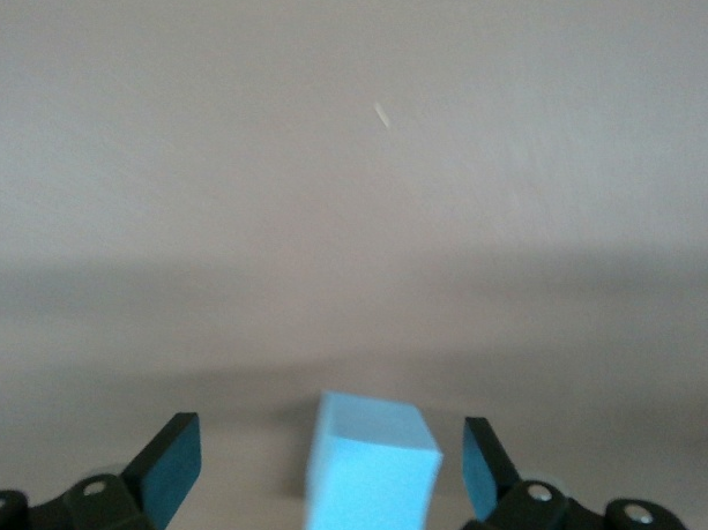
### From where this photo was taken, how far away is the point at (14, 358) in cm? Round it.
About 26 centimetres.

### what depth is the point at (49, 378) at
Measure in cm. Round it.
About 26 centimetres.

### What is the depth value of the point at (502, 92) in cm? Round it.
About 27 centimetres.

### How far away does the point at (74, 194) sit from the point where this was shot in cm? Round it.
About 25 centimetres.

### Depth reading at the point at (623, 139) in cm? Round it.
About 27 centimetres.

